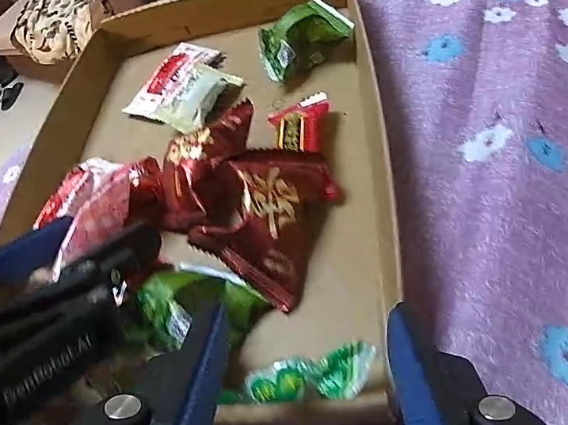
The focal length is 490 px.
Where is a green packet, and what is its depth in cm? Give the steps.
Position in the image: (314, 28)
Edges: (264, 63), (340, 13)
Span in the image = sqrt((340 - 264)^2 + (63 - 13)^2) = 91 px
Physical span ≈ 5.9 cm
Depth = focal length * physical span / span in the image = 490 * 5.9 / 91 = 31.8 cm
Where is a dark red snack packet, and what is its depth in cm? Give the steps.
Position in the image: (195, 192)
Edges: (180, 231), (216, 119)
Span in the image = sqrt((216 - 180)^2 + (231 - 119)^2) = 118 px
Physical span ≈ 5.8 cm
Depth = focal length * physical span / span in the image = 490 * 5.8 / 118 = 24.1 cm
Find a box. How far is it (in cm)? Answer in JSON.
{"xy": [353, 271], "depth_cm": 20.6}
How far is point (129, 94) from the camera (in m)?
0.344
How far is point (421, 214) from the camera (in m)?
0.215
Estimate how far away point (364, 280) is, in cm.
20.1
